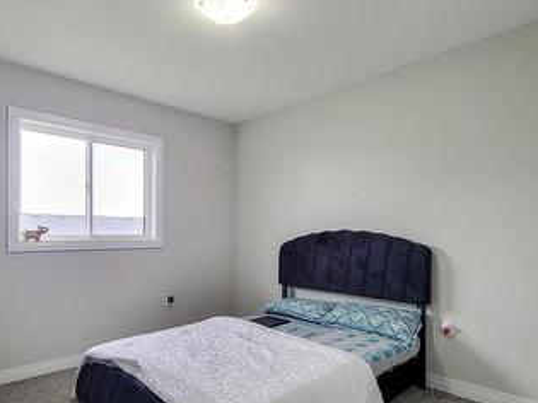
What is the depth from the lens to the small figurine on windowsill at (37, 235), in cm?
295.1
